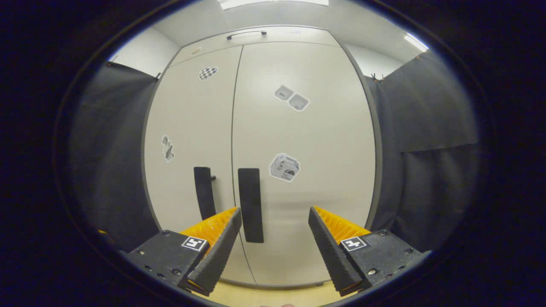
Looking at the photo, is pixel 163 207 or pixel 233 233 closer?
pixel 233 233

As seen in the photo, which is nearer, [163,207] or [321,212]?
[321,212]

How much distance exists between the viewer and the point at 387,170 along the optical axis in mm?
674

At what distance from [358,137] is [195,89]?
34.6cm

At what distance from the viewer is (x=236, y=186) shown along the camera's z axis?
0.221m

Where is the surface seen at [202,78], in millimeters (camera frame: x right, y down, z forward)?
(-162, -201, 229)

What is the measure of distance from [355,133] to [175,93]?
40.1 centimetres

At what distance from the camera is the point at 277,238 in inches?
8.49

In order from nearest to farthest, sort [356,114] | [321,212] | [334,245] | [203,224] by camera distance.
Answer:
[334,245] < [203,224] < [321,212] < [356,114]

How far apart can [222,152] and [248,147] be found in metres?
0.047

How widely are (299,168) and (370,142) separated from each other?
0.144 metres

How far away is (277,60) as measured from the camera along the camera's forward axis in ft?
0.715

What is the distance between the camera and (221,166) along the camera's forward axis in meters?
0.222

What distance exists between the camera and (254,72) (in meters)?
0.221

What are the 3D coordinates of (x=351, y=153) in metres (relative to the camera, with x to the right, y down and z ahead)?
(0.132, -0.006, 0.206)

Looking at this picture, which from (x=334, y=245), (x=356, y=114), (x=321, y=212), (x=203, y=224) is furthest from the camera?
(x=356, y=114)

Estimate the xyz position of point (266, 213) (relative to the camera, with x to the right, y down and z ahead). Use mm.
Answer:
(-12, 110, 217)

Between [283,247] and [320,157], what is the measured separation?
209 millimetres

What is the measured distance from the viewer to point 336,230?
8.9cm

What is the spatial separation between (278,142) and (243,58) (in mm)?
237

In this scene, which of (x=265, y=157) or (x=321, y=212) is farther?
(x=265, y=157)

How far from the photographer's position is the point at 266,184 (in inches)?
8.53

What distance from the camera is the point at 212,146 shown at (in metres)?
0.223
